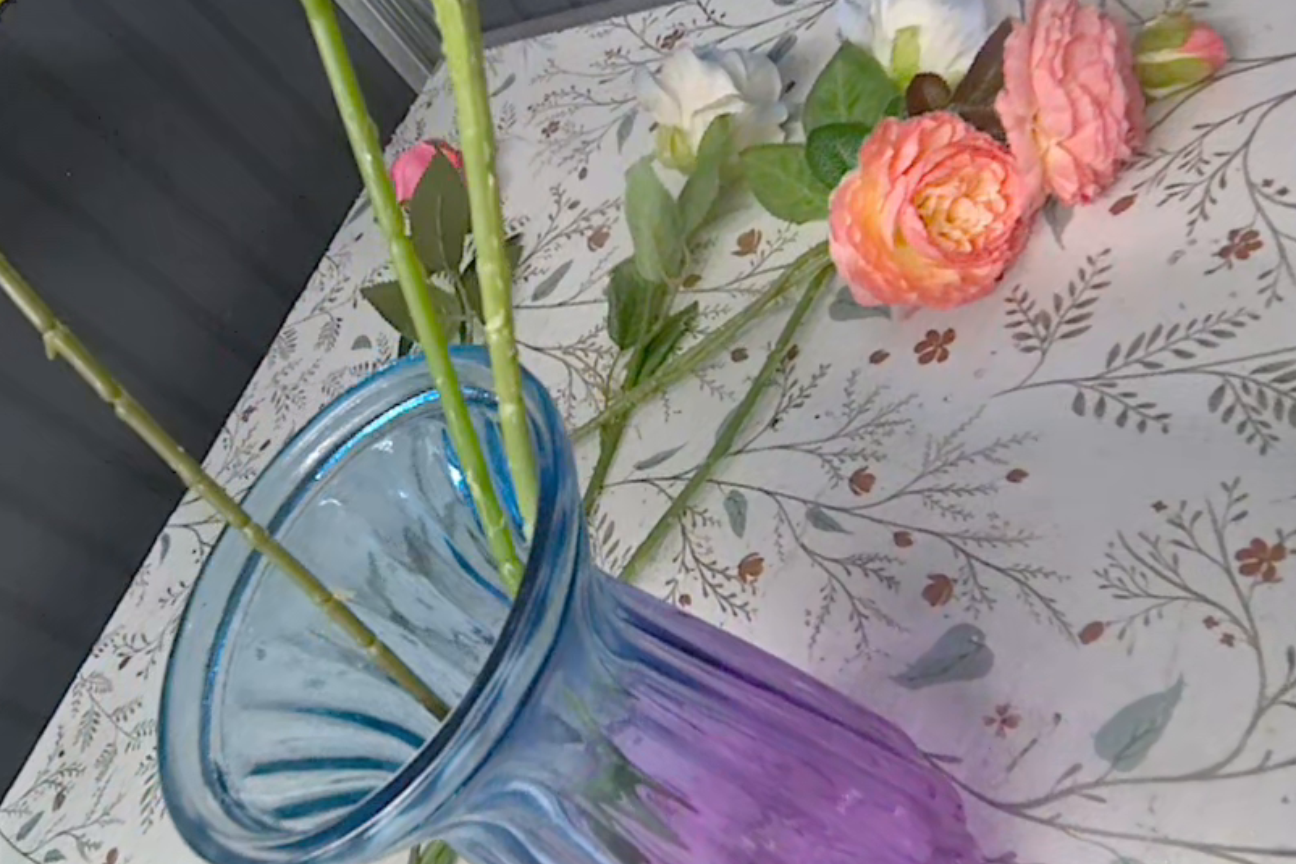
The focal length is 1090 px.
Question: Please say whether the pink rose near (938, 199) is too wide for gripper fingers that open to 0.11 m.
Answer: no

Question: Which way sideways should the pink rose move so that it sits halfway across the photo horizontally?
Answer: left

